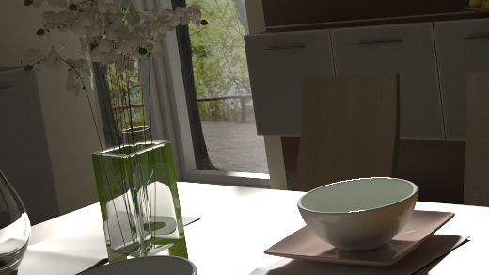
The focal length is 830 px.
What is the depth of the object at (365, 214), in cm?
160.6
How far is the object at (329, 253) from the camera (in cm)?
161.1
